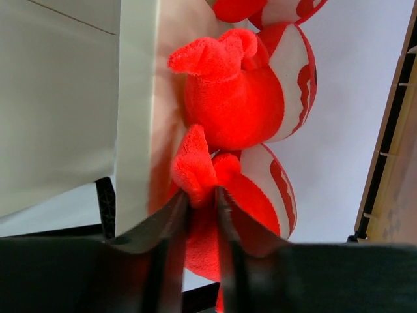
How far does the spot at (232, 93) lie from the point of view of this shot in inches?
about 5.9in
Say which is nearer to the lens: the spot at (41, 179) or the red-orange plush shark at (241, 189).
the red-orange plush shark at (241, 189)
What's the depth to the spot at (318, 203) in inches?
about 18.1in
